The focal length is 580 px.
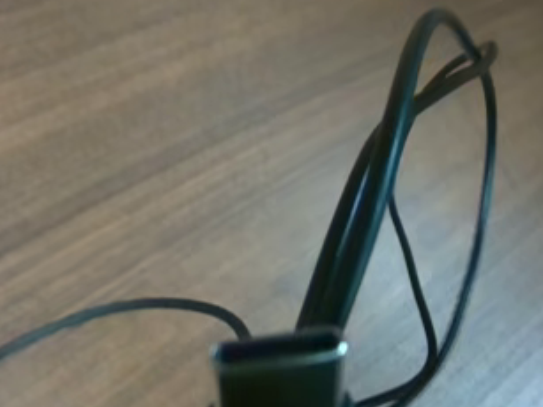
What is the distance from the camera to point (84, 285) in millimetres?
310

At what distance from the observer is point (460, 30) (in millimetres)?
491

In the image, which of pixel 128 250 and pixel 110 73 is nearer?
pixel 128 250

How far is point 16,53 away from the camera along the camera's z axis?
1.131 ft

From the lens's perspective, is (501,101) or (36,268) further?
(501,101)

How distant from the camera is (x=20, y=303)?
0.969ft

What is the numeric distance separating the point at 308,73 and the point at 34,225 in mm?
219

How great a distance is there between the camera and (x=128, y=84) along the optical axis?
0.365 meters

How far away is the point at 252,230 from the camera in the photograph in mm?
358

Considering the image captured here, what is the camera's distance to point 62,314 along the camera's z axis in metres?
0.301

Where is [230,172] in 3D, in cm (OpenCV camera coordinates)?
(-2.6, -2.0, 36.8)

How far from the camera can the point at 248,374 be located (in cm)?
7.4

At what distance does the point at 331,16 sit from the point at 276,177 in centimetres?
15.4

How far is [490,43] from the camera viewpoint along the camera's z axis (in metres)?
0.510

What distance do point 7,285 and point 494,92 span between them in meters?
0.402

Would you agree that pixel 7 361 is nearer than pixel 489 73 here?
Yes

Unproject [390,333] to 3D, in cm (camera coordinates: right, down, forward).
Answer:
(7.6, 8.4, 36.7)

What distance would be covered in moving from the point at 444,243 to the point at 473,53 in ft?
0.546

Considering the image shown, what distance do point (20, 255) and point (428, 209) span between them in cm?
27.2

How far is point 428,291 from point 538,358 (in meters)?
0.097

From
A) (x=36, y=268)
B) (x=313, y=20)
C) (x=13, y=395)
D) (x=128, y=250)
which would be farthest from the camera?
(x=313, y=20)

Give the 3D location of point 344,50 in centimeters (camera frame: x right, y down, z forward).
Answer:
(5.6, -11.8, 44.2)

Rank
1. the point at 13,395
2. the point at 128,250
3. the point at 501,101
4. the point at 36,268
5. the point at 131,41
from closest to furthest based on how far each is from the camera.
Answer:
the point at 13,395, the point at 36,268, the point at 128,250, the point at 131,41, the point at 501,101
